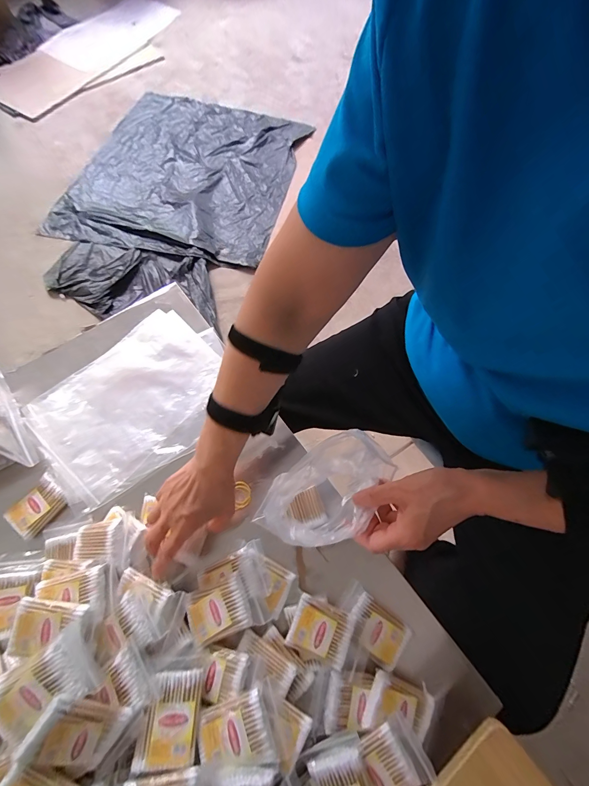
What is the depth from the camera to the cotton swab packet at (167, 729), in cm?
33.5
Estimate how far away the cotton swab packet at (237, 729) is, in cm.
33.5
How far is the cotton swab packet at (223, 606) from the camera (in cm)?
38.6
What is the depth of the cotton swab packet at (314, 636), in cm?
39.6
